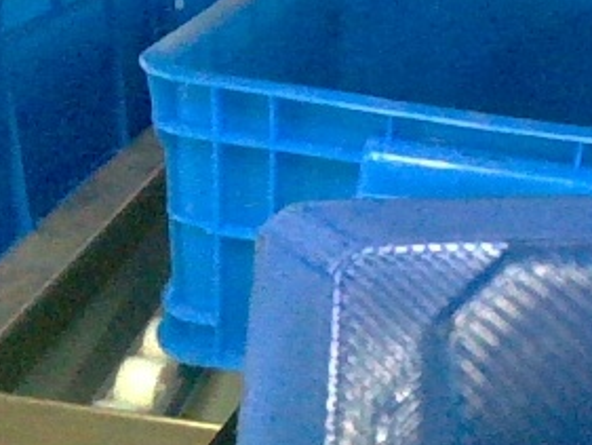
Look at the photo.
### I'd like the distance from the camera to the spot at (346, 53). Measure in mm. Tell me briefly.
Depth: 786 mm.

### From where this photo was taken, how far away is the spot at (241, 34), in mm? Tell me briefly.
That's 499 mm.

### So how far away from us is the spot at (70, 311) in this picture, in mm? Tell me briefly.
I'd estimate 523 mm.

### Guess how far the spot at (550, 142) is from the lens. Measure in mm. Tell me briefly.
Somewhere near 354 mm.

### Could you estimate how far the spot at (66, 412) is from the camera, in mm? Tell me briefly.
It's 417 mm away.

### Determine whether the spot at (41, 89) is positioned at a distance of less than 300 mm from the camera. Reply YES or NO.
NO.

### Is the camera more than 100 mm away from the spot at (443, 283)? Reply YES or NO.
NO.

